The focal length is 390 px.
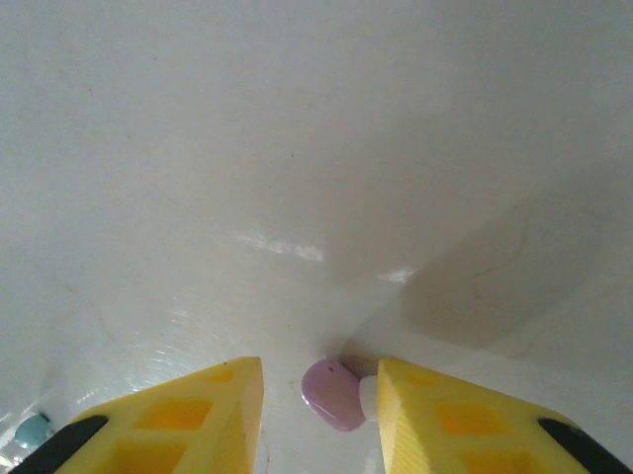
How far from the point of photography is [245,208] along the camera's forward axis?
0.339 ft

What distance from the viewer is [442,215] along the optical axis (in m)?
0.08

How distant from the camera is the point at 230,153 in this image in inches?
3.83

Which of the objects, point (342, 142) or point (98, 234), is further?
point (98, 234)

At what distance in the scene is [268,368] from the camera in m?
0.13

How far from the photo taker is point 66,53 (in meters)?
0.10

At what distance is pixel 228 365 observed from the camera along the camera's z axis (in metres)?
0.08

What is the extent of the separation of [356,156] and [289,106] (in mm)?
19

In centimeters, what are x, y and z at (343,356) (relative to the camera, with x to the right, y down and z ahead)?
(0.9, 3.5, 11.4)

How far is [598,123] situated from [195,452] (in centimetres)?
8.3

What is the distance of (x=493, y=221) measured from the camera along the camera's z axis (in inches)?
3.16

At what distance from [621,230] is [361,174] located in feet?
0.17

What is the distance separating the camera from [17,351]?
0.20 meters

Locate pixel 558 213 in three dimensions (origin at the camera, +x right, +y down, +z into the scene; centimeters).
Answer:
(4.7, -0.5, 7.5)

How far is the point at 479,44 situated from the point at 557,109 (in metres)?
0.02

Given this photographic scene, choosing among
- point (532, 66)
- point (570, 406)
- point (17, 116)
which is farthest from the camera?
point (17, 116)

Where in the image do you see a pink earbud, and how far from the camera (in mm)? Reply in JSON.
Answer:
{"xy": [330, 396], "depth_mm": 107}

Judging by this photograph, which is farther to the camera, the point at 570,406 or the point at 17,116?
the point at 17,116
